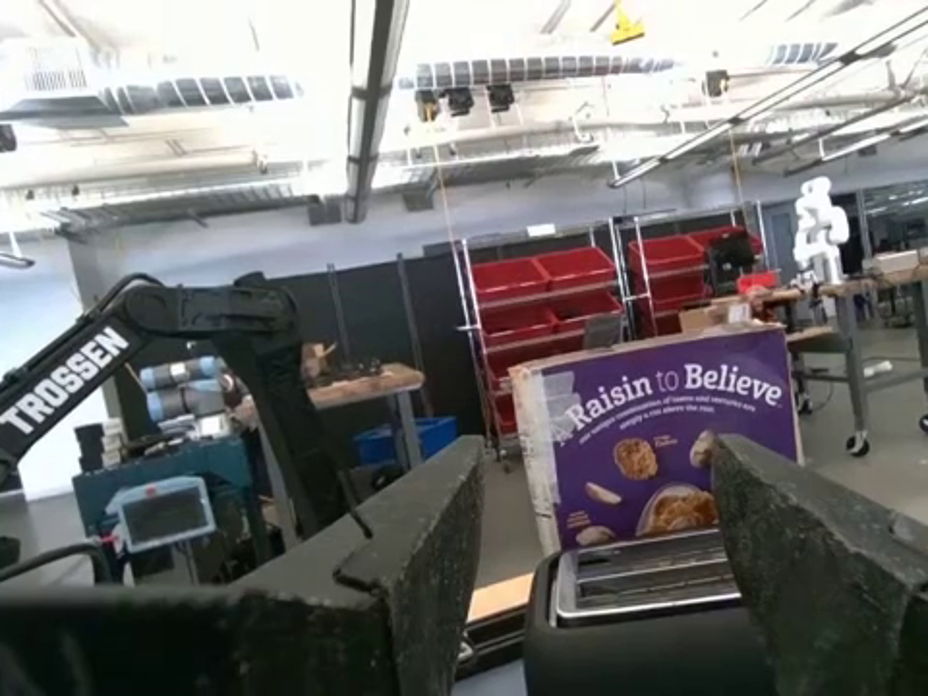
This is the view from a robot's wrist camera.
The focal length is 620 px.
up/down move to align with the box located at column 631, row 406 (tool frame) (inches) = down: 5.7
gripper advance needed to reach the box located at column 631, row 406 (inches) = 12.7
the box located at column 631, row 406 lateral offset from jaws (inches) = right: 2.3
